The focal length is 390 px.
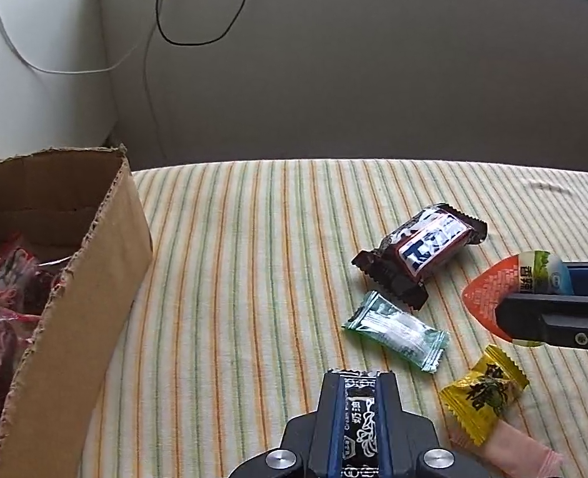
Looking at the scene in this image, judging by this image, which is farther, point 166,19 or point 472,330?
point 166,19

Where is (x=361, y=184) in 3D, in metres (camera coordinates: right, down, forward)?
(0.044, -0.037, 0.252)

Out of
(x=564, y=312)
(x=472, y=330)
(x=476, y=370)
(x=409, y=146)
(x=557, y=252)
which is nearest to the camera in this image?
(x=564, y=312)

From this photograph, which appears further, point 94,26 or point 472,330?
point 94,26

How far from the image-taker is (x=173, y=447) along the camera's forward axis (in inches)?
5.22

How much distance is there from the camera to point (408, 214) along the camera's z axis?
0.754 feet

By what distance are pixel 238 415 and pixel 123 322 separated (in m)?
0.075

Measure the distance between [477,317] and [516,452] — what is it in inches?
2.38

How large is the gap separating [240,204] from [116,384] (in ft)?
0.415

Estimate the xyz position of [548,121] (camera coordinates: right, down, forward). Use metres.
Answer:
(0.512, -0.265, 0.647)

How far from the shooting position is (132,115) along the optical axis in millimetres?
613

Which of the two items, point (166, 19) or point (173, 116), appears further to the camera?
point (173, 116)

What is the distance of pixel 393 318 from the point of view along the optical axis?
0.169 m

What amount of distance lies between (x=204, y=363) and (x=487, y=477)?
5.02 inches

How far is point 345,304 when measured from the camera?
182 millimetres

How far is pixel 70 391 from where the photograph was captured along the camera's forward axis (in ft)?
0.393

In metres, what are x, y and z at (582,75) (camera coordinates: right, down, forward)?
(0.554, -0.359, 0.565)

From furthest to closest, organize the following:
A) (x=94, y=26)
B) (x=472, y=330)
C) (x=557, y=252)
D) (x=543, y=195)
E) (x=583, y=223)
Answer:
(x=94, y=26) → (x=543, y=195) → (x=583, y=223) → (x=557, y=252) → (x=472, y=330)

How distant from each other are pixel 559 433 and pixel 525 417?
20 millimetres

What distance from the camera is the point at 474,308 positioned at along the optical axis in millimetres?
139

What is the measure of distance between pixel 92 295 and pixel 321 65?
0.546m

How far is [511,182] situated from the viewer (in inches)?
10.25

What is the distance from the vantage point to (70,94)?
451 millimetres
